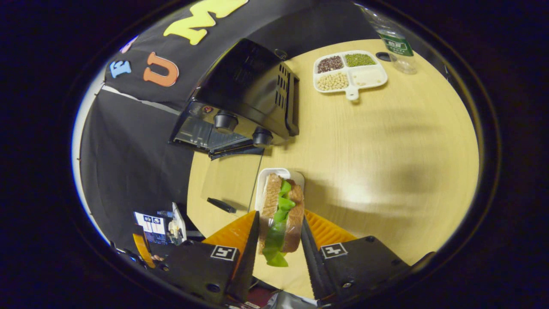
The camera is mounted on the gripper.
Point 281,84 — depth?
24.3 cm

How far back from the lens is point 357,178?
17.5 cm

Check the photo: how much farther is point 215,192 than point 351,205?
26.3 cm

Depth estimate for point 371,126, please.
18.1 cm

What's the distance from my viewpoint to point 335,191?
19.2 cm

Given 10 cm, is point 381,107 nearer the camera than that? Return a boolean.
False

